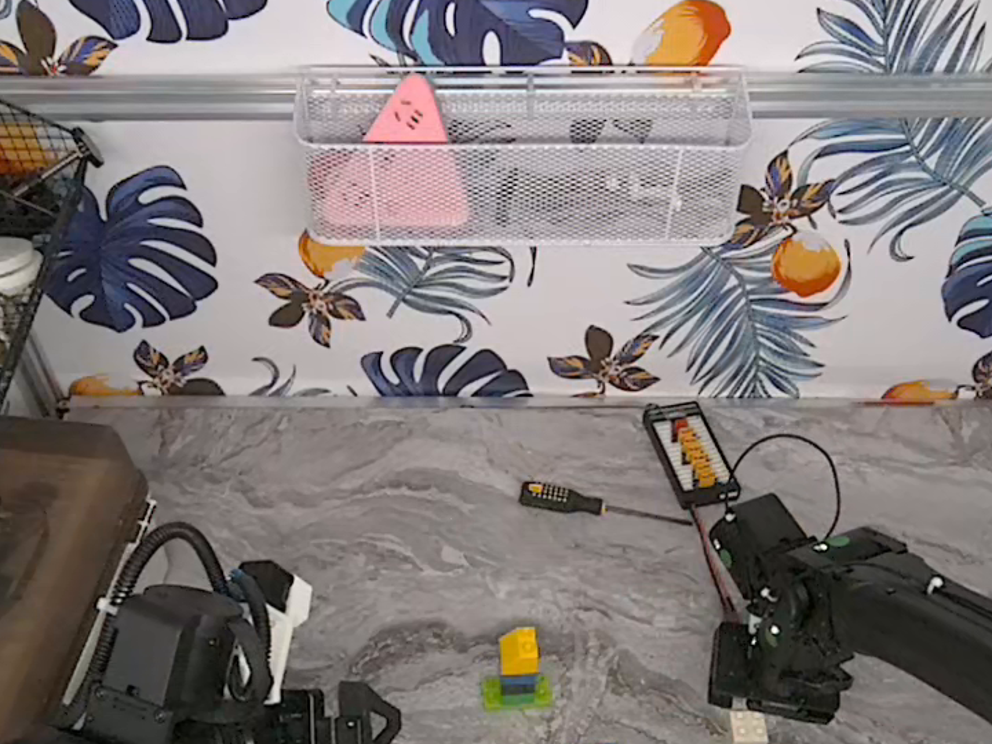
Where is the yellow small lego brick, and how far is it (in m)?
(521, 653), 0.917 m
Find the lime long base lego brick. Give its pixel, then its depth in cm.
(513, 690), 98.4 cm
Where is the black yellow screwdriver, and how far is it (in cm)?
(564, 498), 111.5 cm
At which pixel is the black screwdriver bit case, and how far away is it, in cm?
(688, 447), 116.8 cm
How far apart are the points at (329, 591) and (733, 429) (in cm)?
51.0
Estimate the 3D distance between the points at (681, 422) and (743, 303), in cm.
14.9
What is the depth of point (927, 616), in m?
0.608
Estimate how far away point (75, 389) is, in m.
1.261
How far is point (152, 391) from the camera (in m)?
1.274
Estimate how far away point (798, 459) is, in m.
1.186
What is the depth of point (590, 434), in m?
1.208
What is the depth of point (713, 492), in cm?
113.3
